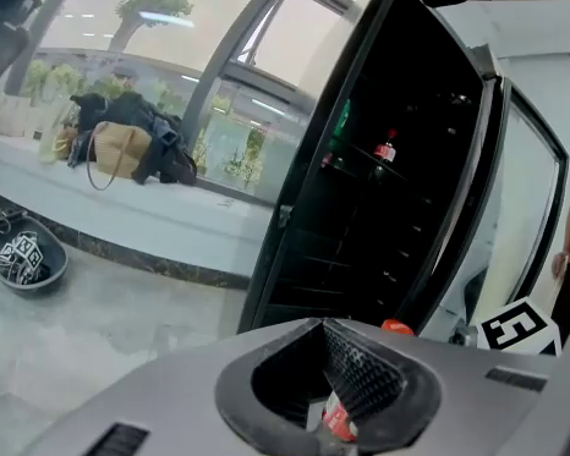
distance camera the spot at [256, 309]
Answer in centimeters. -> The spot at [256, 309] sits about 25.4 centimeters away.
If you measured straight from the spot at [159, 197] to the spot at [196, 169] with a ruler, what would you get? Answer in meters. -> 0.271 meters
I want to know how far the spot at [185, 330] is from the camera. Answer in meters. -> The depth is 0.586 meters.
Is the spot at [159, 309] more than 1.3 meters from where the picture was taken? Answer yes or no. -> no
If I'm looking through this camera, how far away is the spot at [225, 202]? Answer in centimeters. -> Somewhere near 89.2 centimeters.
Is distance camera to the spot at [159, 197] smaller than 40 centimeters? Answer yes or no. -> no
